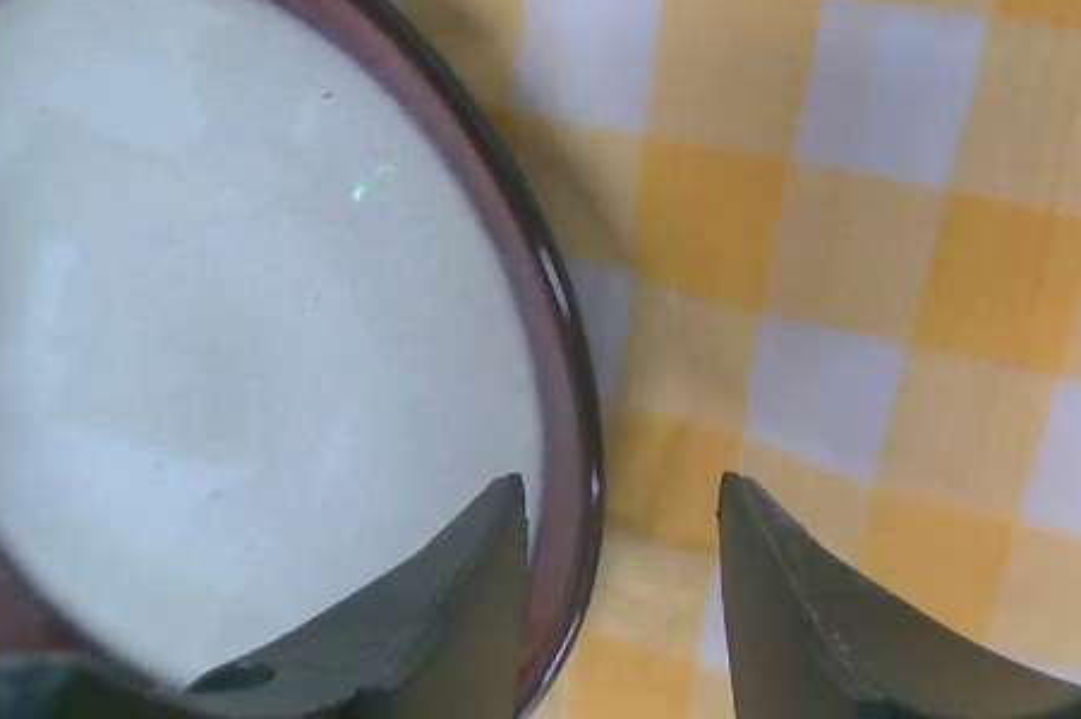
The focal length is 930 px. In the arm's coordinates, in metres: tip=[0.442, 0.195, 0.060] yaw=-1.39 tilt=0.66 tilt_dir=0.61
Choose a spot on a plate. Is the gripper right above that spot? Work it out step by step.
Plate: at (226, 312)
Going straight down, the gripper lands at: (681, 432)
Error right in the picture ≈ -0.101 m
Error up in the picture ≈ 0.019 m
Picture right, in the arm's axes = (cos(yaw), sin(yaw)) = (cos(-1.39), sin(-1.39)) = (0.180, -0.984)
Picture up, in the arm's axes = (-sin(yaw), cos(yaw)) = (0.984, 0.180)
Move = error right × picture right + error up × picture up = -0.101 × (0.180, -0.984) + 0.019 × (0.984, 0.180) = (0.001, 0.103) m
New position = tip + move = (0.442, 0.195) + (0.001, 0.103) = (0.443, 0.298) m
Length of the move = √(0.001² + 0.103²) = 0.103 m
Lined up (within 0.02 m)? 0.103 ≥ 0.02, so no
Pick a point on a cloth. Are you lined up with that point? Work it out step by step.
Cloth: at (950, 135)
Going straight down, the gripper lands at: (681, 432)
Error right in the picture ≈ 0.045 m
Error up in the picture ≈ 0.055 m
Picture right, in the arm's axes = (cos(yaw), sin(yaw)) = (cos(-1.39), sin(-1.39)) = (0.180, -0.984)
Picture up, in the arm's axes = (-sin(yaw), cos(yaw)) = (0.984, 0.180)
Move = error right × picture right + error up × picture up = 0.045 × (0.180, -0.984) + 0.055 × (0.984, 0.180) = (0.062, -0.034) m
New position = tip + move = (0.442, 0.195) + (0.062, -0.034) = (0.504, 0.161) m
Length of the move = √(0.062² + (-0.034)²) = 0.071 m
Lined up (within 0.02 m)? 0.071 ≥ 0.02, so no
